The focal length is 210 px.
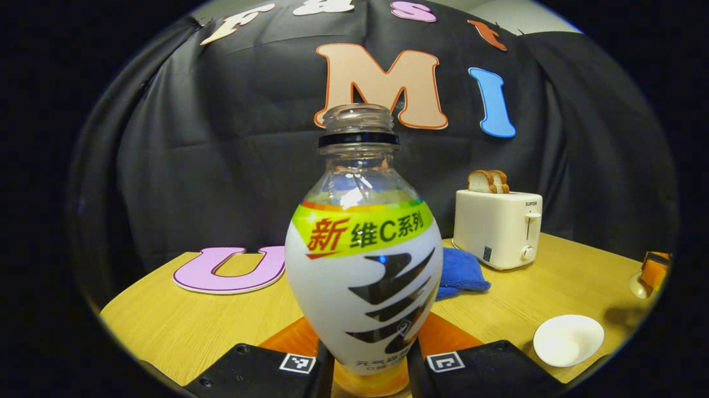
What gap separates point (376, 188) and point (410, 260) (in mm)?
32

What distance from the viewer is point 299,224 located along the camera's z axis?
0.247 ft

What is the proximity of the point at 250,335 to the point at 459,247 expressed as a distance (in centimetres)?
51.6

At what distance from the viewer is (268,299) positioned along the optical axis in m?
0.299

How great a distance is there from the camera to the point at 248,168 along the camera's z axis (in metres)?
0.550

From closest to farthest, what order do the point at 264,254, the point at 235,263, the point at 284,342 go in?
the point at 284,342, the point at 235,263, the point at 264,254

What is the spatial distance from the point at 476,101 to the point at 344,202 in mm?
726

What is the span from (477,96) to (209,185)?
936 millimetres

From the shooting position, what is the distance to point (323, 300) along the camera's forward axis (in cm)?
6.7

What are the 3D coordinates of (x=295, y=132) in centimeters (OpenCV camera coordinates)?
(-16.5, -21.0, 53.6)

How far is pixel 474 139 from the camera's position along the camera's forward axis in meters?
0.563

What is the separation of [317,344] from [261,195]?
55.6 centimetres

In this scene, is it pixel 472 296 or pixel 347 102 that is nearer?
pixel 472 296

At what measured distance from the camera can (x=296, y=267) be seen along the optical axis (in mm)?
72

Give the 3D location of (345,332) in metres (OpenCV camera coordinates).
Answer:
(-0.005, 0.063, 0.070)

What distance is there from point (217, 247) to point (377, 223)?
71.2 centimetres

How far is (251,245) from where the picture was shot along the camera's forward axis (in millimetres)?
591

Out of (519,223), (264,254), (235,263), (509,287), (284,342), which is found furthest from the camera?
(264,254)

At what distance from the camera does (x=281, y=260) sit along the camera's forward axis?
0.484 m

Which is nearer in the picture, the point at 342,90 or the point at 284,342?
the point at 284,342

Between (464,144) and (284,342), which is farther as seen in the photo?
(464,144)

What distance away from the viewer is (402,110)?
0.528m

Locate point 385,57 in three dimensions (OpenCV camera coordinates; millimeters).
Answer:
(79, -503, 496)
